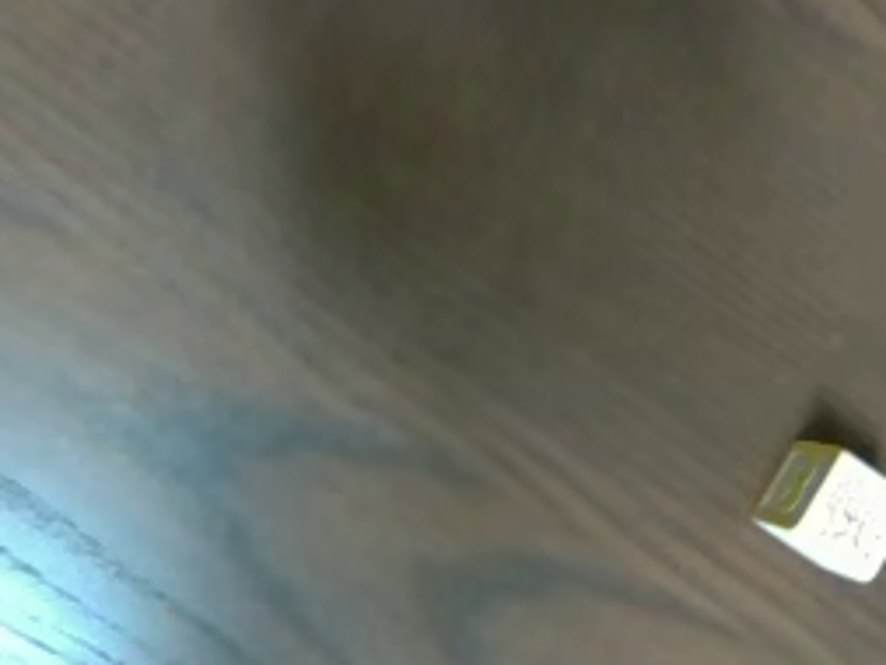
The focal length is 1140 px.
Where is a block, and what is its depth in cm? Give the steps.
Location: (831, 509)
Endpoints: (806, 557), (864, 462)
Size in pixels = √((864 - 806)² + (557 - 462)²) = 111 px
Actual size ≈ 3.4 cm
Distance from the camera = focal length × actual size / size in pixels = 1140 × 3.4 / 111 = 34.9 cm
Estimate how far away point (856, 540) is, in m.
0.34
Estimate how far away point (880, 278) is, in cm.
37.5
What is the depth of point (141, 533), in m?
0.33
